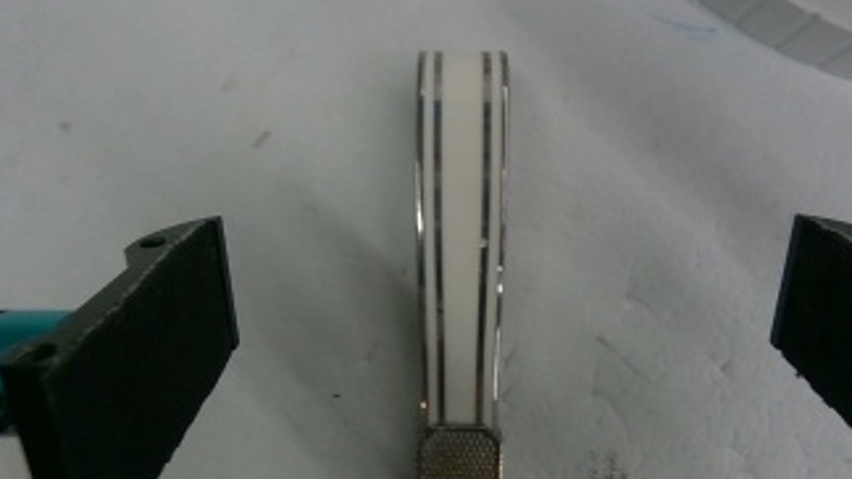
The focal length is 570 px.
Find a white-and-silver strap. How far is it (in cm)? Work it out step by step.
Pixel: (458, 282)
Endpoints: (419, 290), (500, 290)
Size in the image = 500 - 419 = 81 px
Real size ~ 1.6 cm
Distance = focal length * real size / size in the image = 570 * 1.6 / 81 = 11.3 cm
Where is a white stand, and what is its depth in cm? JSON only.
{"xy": [832, 6], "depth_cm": 11.3}
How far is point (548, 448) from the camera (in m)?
0.116
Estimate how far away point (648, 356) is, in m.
0.118
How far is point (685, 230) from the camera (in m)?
0.121
